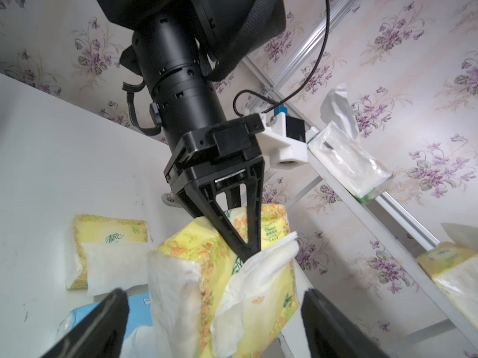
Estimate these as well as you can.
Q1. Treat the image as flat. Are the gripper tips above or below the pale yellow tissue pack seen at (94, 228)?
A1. below

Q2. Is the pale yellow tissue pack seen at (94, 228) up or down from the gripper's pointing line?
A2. down

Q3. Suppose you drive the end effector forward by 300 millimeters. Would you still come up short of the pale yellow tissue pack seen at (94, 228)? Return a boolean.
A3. false

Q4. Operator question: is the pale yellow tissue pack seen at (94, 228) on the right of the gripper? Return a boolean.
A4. false

